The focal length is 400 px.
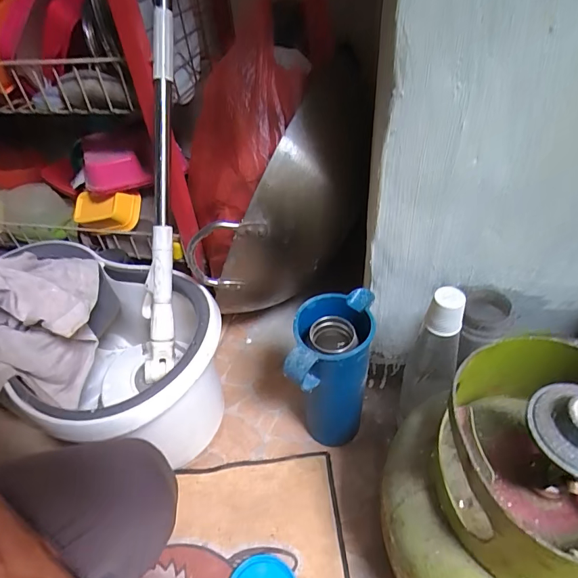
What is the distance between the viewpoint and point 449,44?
32.5 cm

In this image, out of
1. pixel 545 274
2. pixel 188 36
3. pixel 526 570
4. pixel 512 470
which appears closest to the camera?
pixel 526 570

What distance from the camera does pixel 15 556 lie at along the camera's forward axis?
0.26 metres

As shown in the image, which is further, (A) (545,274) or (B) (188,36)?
(B) (188,36)

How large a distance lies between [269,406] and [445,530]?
34.3 cm

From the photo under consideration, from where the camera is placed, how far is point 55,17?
69.0cm

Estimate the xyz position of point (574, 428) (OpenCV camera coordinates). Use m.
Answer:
(0.203, 0.099, 0.287)

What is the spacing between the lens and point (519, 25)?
317 mm

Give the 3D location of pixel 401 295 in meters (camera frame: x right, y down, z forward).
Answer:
(0.146, 0.008, 0.524)

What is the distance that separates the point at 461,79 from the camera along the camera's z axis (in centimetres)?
34.5

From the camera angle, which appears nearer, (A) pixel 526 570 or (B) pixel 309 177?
(A) pixel 526 570

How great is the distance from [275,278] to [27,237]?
0.55 m

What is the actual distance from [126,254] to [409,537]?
647mm

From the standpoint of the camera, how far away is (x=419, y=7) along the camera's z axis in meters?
0.30

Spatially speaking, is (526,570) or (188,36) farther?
(188,36)

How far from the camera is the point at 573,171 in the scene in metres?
0.38

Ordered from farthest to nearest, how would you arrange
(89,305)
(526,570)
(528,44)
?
(89,305) > (528,44) > (526,570)

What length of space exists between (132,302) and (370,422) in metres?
0.42

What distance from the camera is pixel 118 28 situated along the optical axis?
51.5 centimetres

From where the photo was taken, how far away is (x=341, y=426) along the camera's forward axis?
56.7cm

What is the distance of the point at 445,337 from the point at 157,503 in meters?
0.32

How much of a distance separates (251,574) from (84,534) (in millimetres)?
250

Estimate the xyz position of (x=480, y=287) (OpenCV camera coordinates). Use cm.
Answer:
(23.0, -0.2, 48.6)
